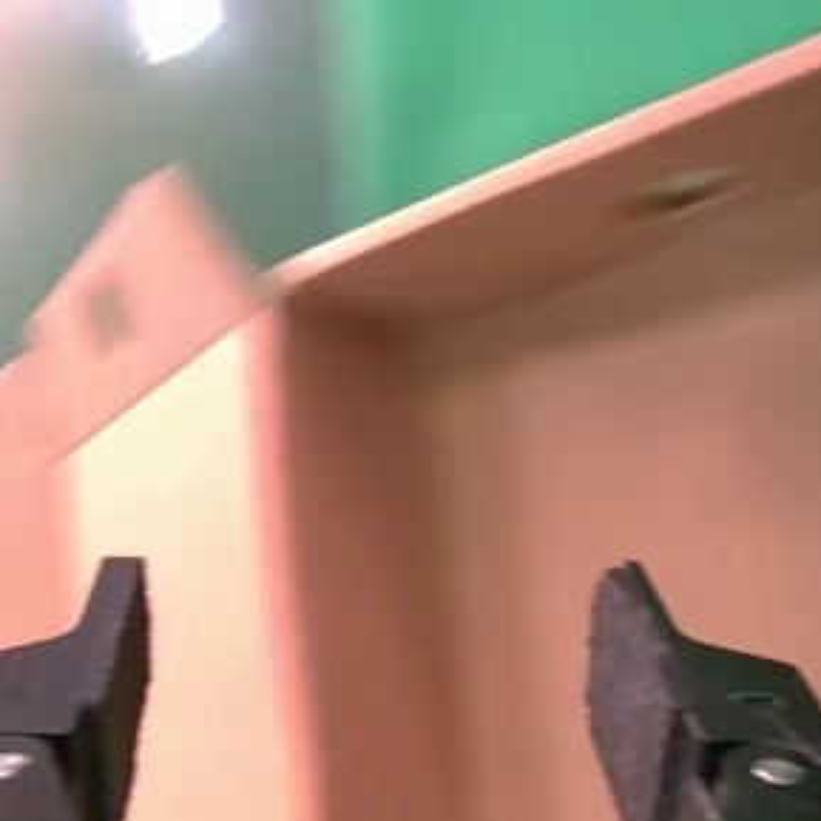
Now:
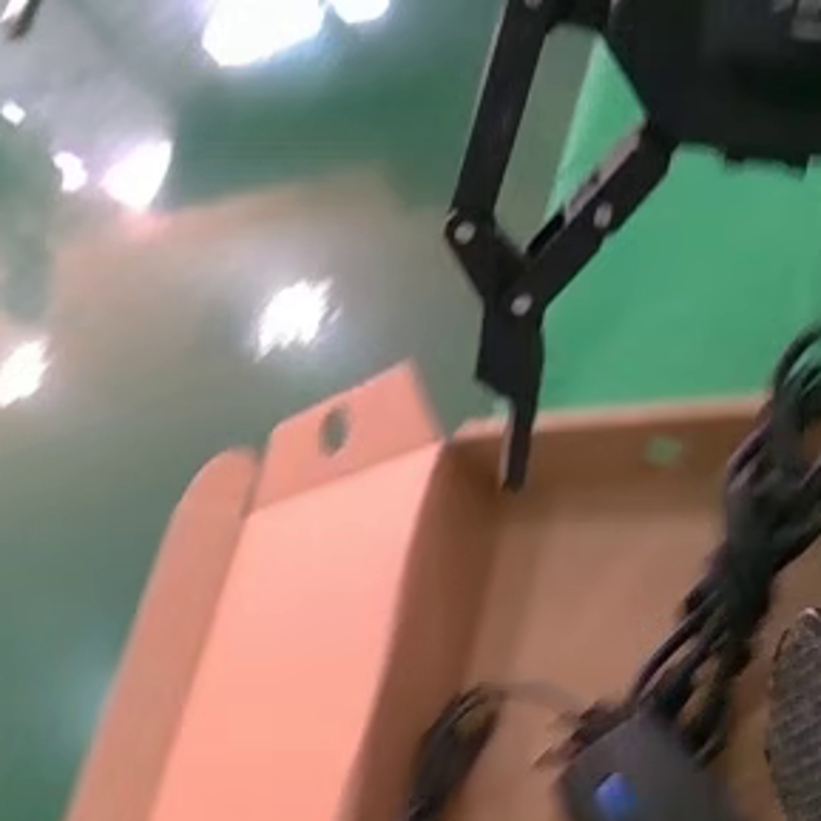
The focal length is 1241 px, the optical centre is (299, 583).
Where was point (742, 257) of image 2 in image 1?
out of view
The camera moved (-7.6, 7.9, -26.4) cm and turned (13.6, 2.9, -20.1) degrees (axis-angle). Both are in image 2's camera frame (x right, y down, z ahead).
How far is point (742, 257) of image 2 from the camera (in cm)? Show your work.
Match in image 1: out of view, so can't triangulate
Estimated depth ≈ 57.4 cm
